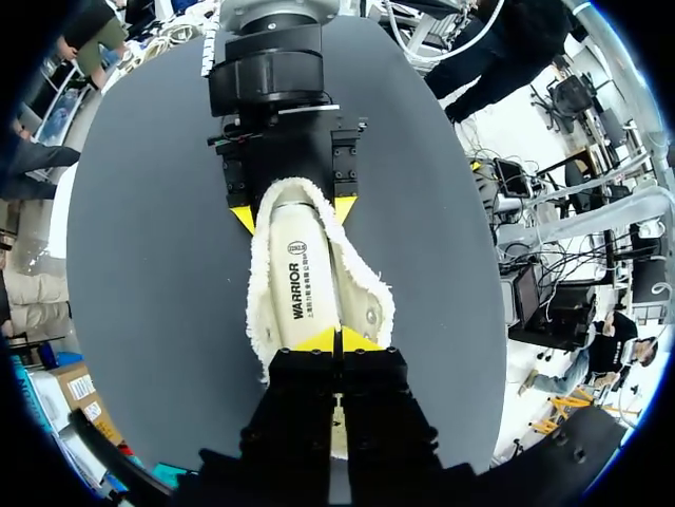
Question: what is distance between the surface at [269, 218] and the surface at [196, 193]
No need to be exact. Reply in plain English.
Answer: Estimated: 12 cm.

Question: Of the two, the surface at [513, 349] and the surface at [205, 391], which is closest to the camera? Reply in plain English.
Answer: The nearer one is the surface at [205, 391].

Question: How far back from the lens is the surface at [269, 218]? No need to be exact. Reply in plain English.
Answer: 17 cm.

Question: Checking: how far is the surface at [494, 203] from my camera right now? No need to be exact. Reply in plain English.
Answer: About 83 cm.

